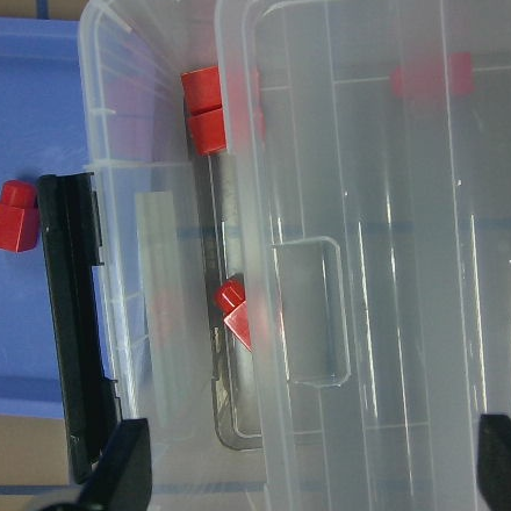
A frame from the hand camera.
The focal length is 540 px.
left or right from the fingertips to the red block located at (12,227) - Left
fingers to the red block located at (12,227) forward along the gripper's axis - 11 in
